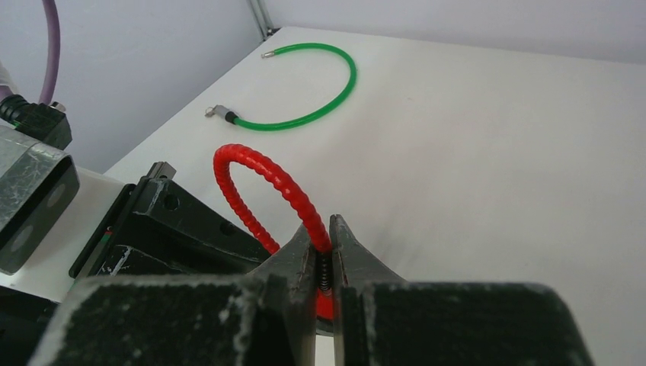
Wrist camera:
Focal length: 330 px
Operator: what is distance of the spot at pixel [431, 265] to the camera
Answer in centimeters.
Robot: Approx. 36.0 centimeters.
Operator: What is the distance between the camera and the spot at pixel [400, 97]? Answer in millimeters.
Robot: Approx. 554 millimeters.
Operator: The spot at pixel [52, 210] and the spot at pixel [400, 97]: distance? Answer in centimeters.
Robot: Approx. 51.1 centimeters.
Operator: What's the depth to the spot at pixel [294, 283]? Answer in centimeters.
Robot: Approx. 7.5 centimeters.
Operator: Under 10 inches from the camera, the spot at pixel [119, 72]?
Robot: No.
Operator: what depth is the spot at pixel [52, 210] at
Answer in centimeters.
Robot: Approx. 12.8 centimeters.
